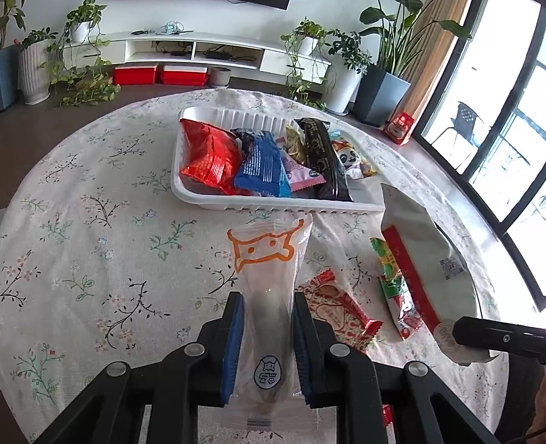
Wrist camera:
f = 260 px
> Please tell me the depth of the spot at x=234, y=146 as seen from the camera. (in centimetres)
about 27.5 centimetres
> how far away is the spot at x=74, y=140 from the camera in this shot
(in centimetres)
about 26.5 centimetres
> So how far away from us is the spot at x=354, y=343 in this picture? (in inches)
about 6.6 inches
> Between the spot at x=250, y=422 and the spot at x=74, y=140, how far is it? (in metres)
about 0.375 metres
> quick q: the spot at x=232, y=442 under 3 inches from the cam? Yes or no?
no
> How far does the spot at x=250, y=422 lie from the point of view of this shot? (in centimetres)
about 9.0 centimetres
